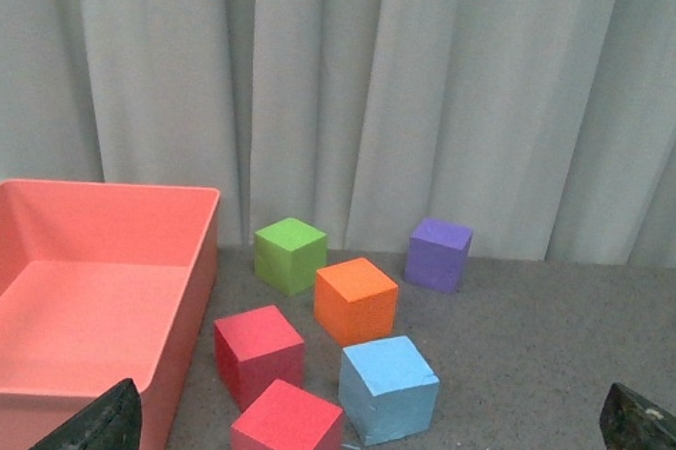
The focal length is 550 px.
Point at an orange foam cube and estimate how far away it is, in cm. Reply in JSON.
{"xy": [354, 296], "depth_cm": 53.0}
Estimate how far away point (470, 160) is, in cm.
66.7
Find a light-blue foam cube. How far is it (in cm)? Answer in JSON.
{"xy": [389, 388], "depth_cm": 42.5}
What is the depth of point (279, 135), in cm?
63.9
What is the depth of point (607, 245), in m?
0.714
